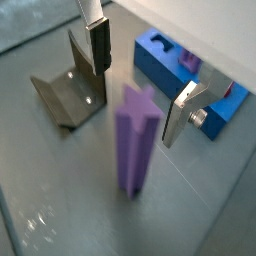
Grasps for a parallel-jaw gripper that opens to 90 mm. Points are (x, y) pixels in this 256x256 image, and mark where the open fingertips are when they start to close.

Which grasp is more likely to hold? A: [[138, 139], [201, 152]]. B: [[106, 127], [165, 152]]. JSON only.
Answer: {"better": "B", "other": "finger_hits_object"}

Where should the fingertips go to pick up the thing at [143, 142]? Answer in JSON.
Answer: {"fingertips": [[107, 123], [167, 135]]}

